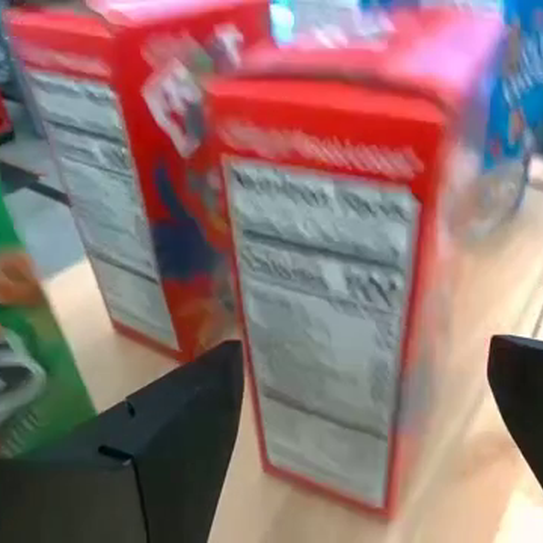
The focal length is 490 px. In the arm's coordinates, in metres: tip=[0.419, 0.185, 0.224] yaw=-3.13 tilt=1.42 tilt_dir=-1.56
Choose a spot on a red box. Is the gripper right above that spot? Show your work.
Red box: at (347, 113)
Where the gripper would land: (364, 361)
Offset right in the picture: about -0.006 m
Offset up in the picture: about -0.010 m (measured parallel to the ground, though from here the point appears above the landing spot)
Picture right, in the arm's axes = (cos(yaw), sin(yaw)) = (cos(-3.13), sin(-3.13)) = (-1.000, -0.012)
Picture up, in the arm's axes = (-sin(yaw), cos(yaw)) = (0.012, -1.000)
Move = offset right * picture right + offset up * picture up = -0.006 * (-1.000, -0.012) + (-0.010) * (0.012, -1.000) = (0.006, 0.010) m
Target = tip + move = (0.419, 0.185) + (0.006, 0.010) = (0.425, 0.195) m
Length of the move = sqrt(0.006^2 + 0.010^2) = 0.012 m
Lined up (within 0.02 m)? 0.012 < 0.02, so yes
